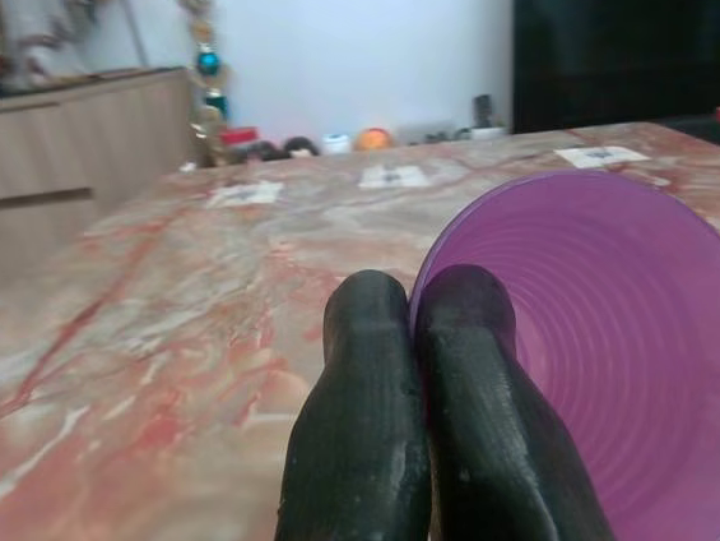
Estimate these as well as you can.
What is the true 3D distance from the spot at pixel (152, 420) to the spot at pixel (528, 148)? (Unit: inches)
27.6 in.
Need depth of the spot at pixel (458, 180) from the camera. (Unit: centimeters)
69.7 cm.
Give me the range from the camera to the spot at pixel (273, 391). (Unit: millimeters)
322 mm.
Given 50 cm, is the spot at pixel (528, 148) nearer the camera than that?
No.
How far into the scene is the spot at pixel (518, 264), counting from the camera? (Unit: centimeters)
14.4 cm.
